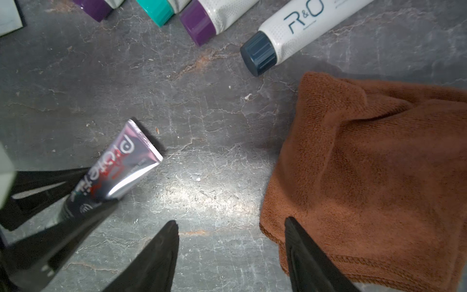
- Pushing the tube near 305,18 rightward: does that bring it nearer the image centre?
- no
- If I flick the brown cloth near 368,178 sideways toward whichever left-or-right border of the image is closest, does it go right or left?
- right
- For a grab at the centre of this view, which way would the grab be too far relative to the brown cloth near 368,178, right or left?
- left
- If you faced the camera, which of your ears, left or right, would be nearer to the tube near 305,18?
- left
